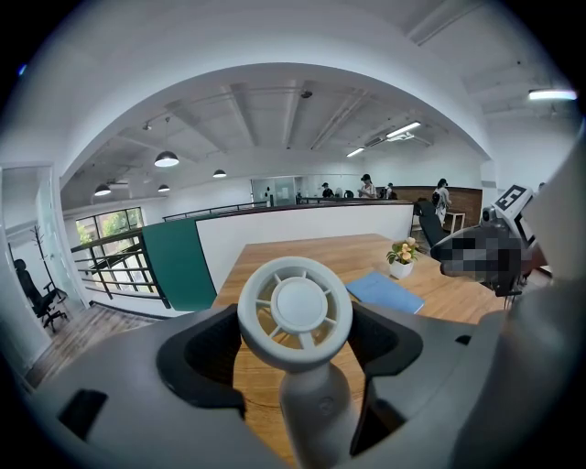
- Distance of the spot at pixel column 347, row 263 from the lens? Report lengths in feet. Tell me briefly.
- Around 2 feet.
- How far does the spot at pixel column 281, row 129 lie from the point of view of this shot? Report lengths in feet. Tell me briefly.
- 14 feet or so.
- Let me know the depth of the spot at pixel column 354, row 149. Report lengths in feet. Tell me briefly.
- Maybe 18 feet.
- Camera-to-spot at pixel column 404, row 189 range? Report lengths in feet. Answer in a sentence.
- I'd say 14 feet.
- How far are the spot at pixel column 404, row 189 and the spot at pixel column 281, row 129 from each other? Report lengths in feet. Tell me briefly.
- Roughly 17 feet.
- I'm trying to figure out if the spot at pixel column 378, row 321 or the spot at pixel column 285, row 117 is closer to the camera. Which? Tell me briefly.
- The spot at pixel column 378, row 321.
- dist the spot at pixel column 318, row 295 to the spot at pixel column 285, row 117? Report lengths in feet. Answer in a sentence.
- They're about 17 feet apart.
